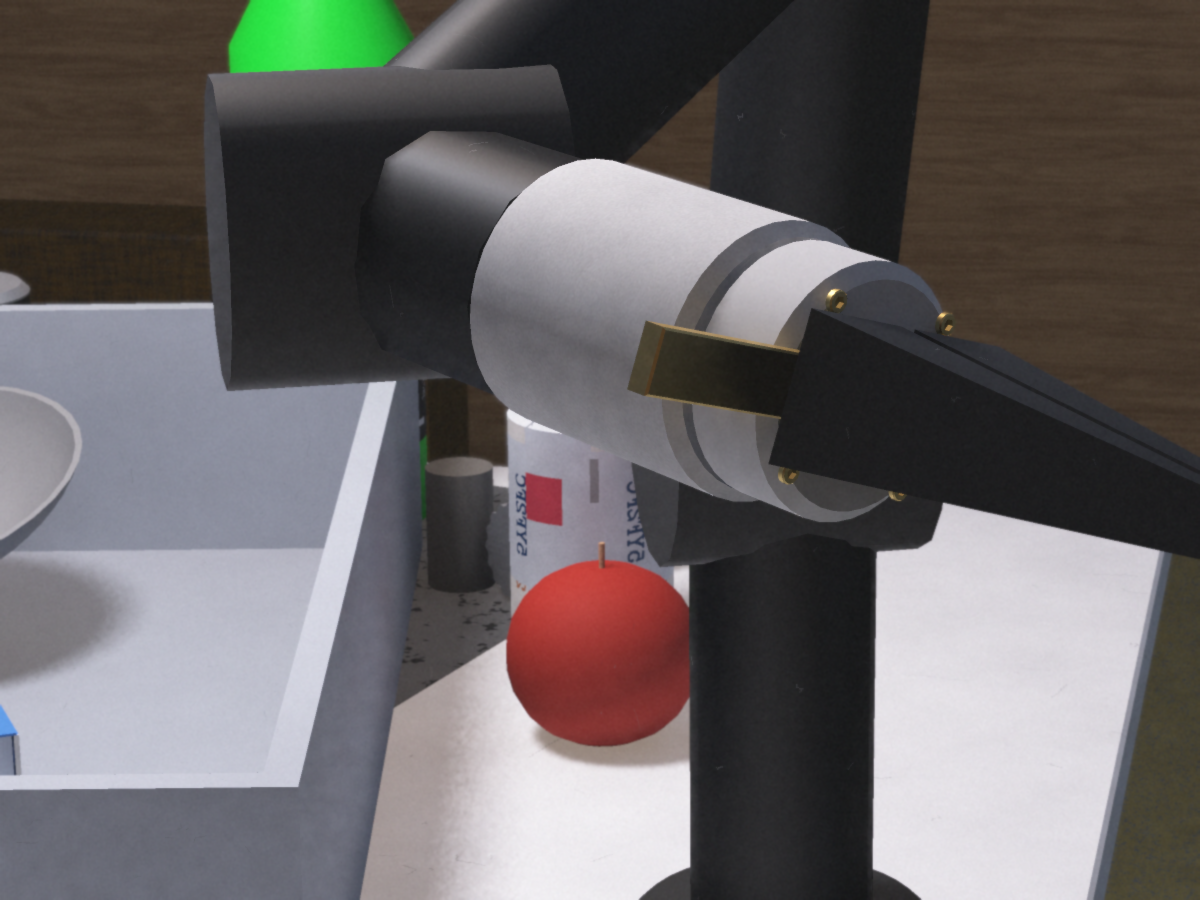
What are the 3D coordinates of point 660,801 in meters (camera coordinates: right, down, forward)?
(0.023, 0.134, 1.230)

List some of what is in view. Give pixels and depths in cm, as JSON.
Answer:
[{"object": "cylinder", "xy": [458, 524], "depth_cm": 146.1}]

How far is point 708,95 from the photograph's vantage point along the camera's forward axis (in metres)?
3.986

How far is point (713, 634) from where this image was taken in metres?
1.002

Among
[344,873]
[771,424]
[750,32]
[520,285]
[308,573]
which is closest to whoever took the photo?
[771,424]

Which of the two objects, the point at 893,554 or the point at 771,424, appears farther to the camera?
the point at 893,554

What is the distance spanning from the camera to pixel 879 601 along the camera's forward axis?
145.3cm

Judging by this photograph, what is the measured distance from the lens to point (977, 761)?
1265 millimetres

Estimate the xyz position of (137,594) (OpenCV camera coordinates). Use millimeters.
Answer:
(-210, 65, 1464)

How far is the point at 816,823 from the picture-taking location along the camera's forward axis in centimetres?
101.0

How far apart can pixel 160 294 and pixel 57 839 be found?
80.29 inches

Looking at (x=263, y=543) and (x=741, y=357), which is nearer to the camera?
(x=741, y=357)

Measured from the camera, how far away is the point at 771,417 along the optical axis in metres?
0.644

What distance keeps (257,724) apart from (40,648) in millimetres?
140

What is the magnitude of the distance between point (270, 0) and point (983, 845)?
0.556 metres

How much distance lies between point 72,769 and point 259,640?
160 mm

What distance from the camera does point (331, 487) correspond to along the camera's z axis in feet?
4.983

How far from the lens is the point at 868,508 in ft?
2.232
